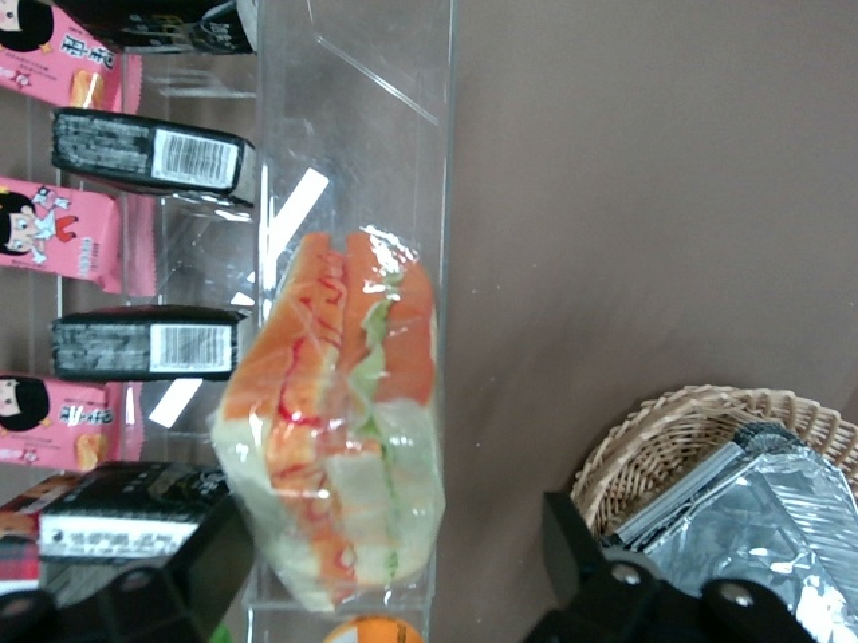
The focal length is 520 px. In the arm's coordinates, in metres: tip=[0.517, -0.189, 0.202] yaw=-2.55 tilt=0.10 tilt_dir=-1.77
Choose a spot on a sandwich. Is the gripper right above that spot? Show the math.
Sandwich: pixel (341, 427)
Where the gripper would land: (402, 499)
Error right in the picture ≈ -0.012 m
Error up in the picture ≈ 0.033 m
Picture right, in the arm's axes = (cos(yaw), sin(yaw)) = (cos(-2.55), sin(-2.55)) = (-0.830, -0.558)
Picture up, in the arm's axes = (-sin(yaw), cos(yaw)) = (0.558, -0.830)
Move = error right * picture right + error up * picture up = -0.012 * (-0.830, -0.558) + 0.033 * (0.558, -0.830) = (0.028, -0.021) m
New position = tip + move = (0.517, -0.189) + (0.028, -0.021) = (0.545, -0.210) m
Length of the move = sqrt(0.028^2 + (-0.021)^2) = 0.035 m
Lined up (within 0.02 m)? 0.035 >= 0.02, so no
